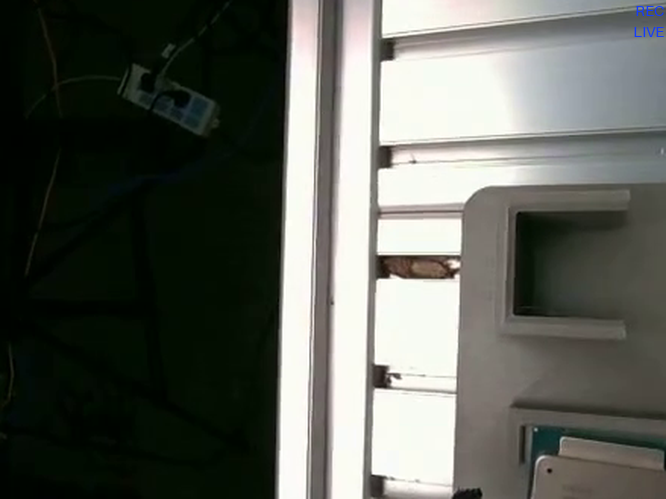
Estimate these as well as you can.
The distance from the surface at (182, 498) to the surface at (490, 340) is 107.9 centimeters.
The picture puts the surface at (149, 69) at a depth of 122.3 centimeters.
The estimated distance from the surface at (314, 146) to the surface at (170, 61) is 110.6 centimeters.
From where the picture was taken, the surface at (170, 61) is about 120.6 centimeters away.
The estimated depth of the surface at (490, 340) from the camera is 17.9 centimeters.
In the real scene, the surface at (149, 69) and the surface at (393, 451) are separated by 118.3 centimeters, point to point.
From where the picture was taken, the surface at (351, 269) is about 19.5 centimeters away.
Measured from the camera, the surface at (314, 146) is 19.8 centimeters away.
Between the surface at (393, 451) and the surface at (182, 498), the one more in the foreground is the surface at (393, 451).
